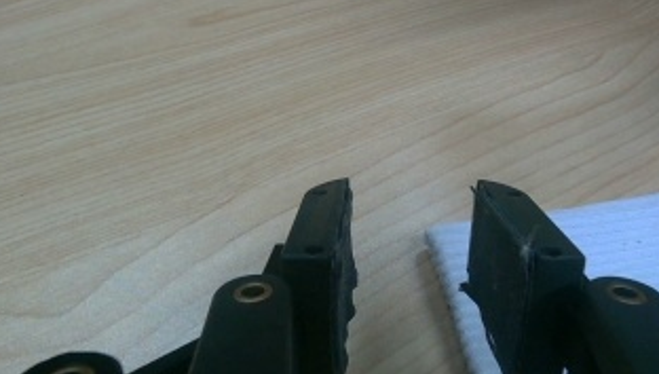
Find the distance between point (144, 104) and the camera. 182 millimeters
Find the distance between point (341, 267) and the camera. 84 millimeters
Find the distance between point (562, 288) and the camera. 70 millimeters
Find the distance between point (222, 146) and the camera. 169 millimeters
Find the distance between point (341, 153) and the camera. 165 millimeters
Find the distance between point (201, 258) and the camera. 145 millimeters
